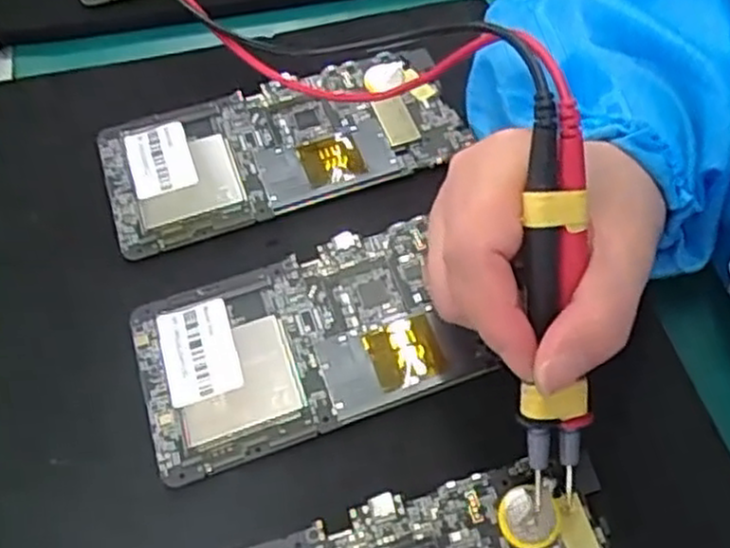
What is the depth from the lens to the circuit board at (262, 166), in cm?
34.0
